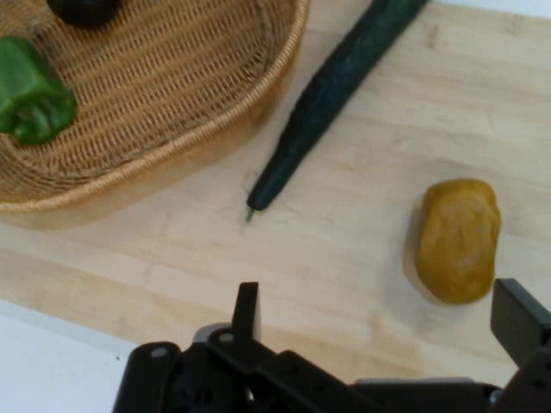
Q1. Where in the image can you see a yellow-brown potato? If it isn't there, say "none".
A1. (457, 239)

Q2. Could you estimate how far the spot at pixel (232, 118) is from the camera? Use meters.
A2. 0.387

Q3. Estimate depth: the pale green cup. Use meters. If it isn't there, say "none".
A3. none

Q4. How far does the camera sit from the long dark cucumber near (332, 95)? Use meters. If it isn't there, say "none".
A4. 0.425

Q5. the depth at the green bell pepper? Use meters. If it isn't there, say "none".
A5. 0.428

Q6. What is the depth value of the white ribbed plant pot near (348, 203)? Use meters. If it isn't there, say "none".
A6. none

